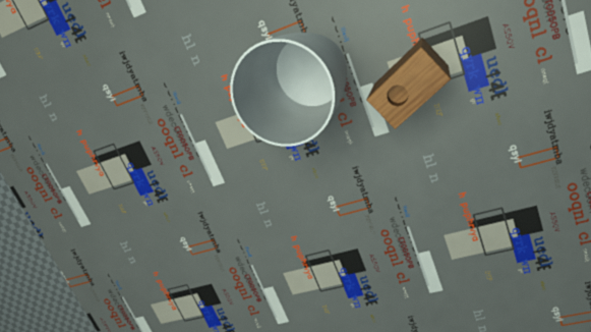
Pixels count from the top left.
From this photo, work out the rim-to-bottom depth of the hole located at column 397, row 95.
Roughly 0.013 metres
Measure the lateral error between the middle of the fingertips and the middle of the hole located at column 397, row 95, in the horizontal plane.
Roughly 0.014 metres
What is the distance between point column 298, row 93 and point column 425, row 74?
Roughly 0.145 metres
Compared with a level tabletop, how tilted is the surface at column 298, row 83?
Roughly 0 deg
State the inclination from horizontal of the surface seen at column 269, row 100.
Roughly 86 deg
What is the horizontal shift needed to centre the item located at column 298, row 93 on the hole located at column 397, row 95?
Roughly 0.091 metres
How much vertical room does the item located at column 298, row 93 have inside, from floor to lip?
Roughly 0.108 metres
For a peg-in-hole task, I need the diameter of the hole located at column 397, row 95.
Roughly 0.018 metres
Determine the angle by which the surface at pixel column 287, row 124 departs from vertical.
Roughly 3 deg
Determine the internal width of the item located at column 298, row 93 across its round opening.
Roughly 0.083 metres
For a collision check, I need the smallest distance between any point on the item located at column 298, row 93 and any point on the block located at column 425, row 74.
Roughly 0.022 metres
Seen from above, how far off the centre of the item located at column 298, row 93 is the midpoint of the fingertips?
Roughly 0.095 metres
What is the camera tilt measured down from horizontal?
Roughly 65 deg
